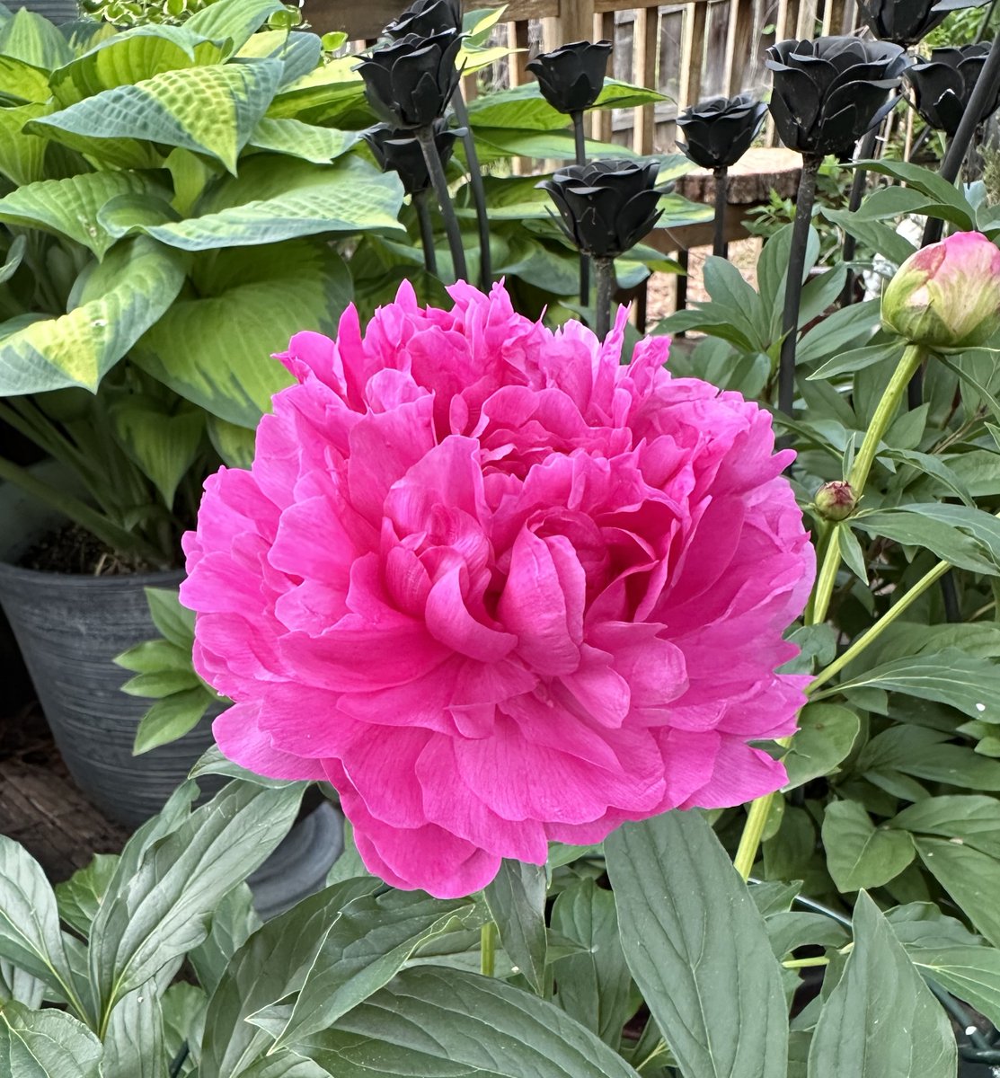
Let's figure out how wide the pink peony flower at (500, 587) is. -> approximately 15.9 centimetres
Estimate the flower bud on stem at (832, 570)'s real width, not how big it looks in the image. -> approximately 4.2 centimetres
